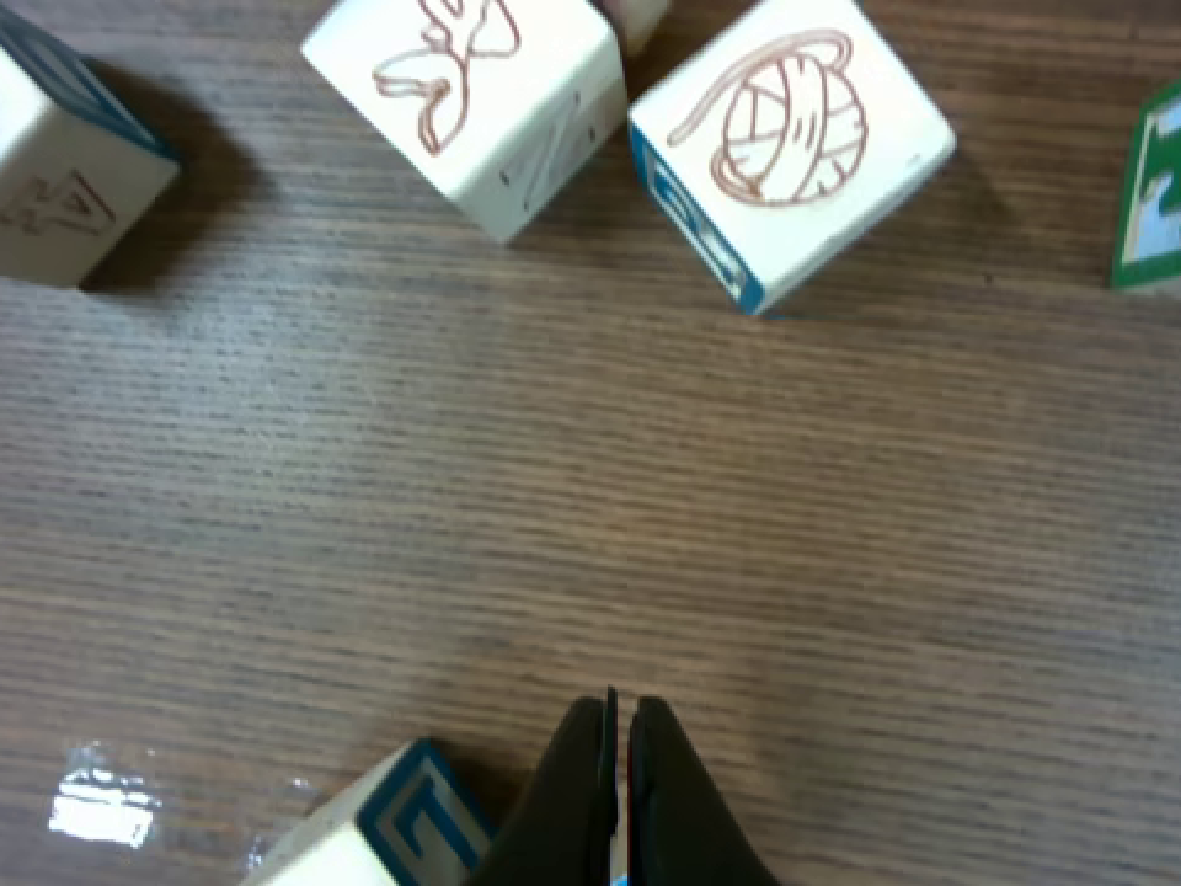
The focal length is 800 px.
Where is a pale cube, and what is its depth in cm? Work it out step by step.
Position in the image: (793, 136)
Edge pixels: (710, 45), (860, 234)
Size in the image = √((860 - 710)² + (234 - 45)²) = 241 px
Real size ≈ 3.0 cm
Distance from the camera = focal length · real size / size in the image = 800 · 3.0 / 241 = 10.0 cm
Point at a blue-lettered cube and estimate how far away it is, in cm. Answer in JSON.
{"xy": [399, 833], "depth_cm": 11.4}
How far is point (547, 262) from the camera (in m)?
0.13
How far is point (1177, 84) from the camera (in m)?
0.11
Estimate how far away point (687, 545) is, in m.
0.13
